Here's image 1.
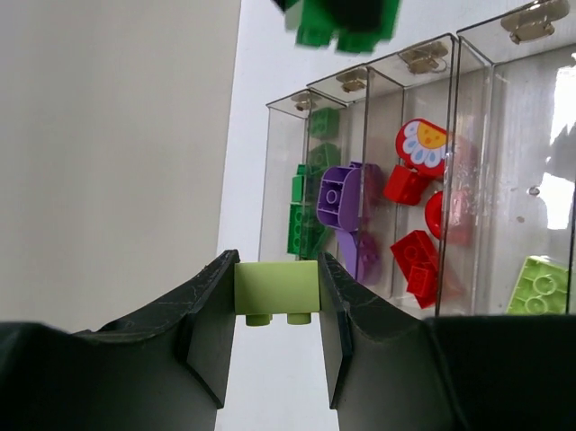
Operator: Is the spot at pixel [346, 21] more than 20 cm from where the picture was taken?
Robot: no
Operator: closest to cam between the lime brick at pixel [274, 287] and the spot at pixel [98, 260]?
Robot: Of the lime brick at pixel [274, 287] and the spot at pixel [98, 260], the lower depth value goes to the lime brick at pixel [274, 287].
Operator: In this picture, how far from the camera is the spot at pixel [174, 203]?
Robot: In this image, the depth of the spot at pixel [174, 203] is roughly 58.7 cm.
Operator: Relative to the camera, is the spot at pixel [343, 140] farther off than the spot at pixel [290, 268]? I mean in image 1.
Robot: yes
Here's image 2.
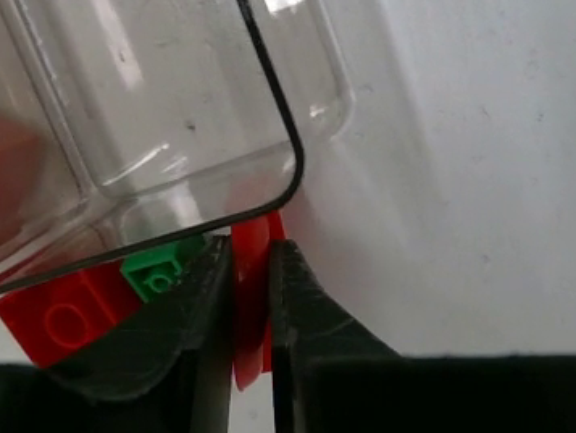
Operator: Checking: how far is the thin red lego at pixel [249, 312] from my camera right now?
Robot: The thin red lego at pixel [249, 312] appears at a camera distance of 13.3 cm.
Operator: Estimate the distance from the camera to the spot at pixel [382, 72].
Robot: The range from the camera to the spot at pixel [382, 72] is 14.8 cm.
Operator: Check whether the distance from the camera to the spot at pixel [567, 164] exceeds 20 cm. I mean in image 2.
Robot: no
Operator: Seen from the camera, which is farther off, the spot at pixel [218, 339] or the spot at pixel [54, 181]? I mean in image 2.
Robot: Measured from the camera, the farther of the spot at pixel [218, 339] and the spot at pixel [54, 181] is the spot at pixel [54, 181].
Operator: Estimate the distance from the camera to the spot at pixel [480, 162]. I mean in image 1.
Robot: The spot at pixel [480, 162] has a depth from the camera of 29.9 cm.
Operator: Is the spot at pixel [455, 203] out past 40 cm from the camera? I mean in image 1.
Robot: no
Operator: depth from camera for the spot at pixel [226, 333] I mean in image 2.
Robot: From where the picture was taken, the spot at pixel [226, 333] is about 11.3 cm away.
